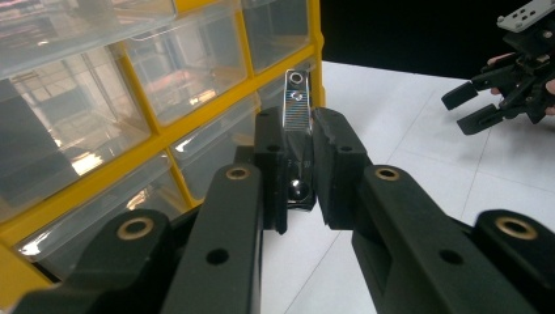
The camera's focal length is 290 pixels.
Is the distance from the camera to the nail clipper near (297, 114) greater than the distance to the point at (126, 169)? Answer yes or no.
no

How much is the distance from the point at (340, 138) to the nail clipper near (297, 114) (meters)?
The distance is about 0.032 m.

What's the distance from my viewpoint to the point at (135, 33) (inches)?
Estimated at 7.9 in.

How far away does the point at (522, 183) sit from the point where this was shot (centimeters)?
Looks like 30.9 cm.

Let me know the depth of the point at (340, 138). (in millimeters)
Estimated at 92 mm.

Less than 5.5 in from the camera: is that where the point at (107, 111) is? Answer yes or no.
no

